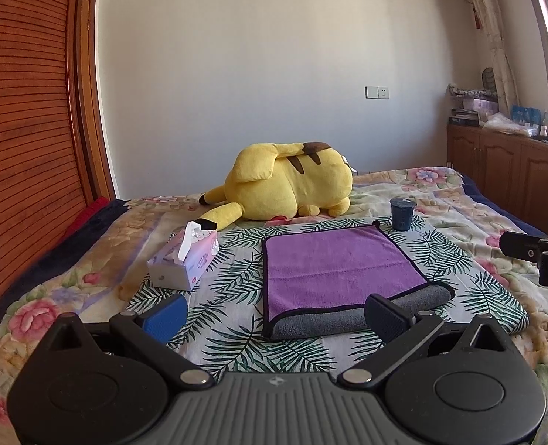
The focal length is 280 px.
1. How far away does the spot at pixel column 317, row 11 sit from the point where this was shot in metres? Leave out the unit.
1.37
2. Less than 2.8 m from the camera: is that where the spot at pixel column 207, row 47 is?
Yes.
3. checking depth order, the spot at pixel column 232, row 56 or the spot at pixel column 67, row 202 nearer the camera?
spot at pixel column 67, row 202
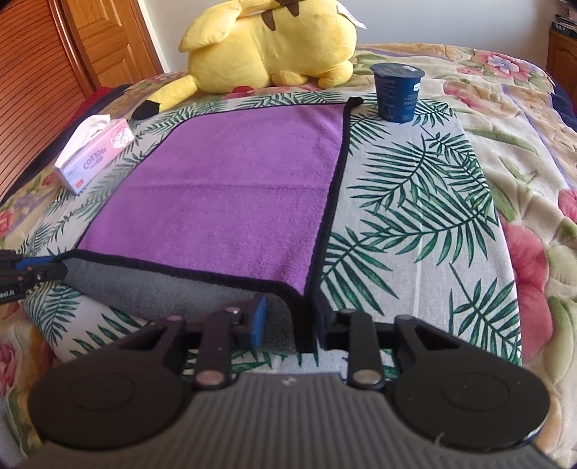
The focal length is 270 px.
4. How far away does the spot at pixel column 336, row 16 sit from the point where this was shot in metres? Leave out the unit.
0.36
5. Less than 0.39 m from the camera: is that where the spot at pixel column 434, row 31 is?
No.
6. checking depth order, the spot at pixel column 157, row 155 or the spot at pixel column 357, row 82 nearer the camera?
spot at pixel column 157, row 155
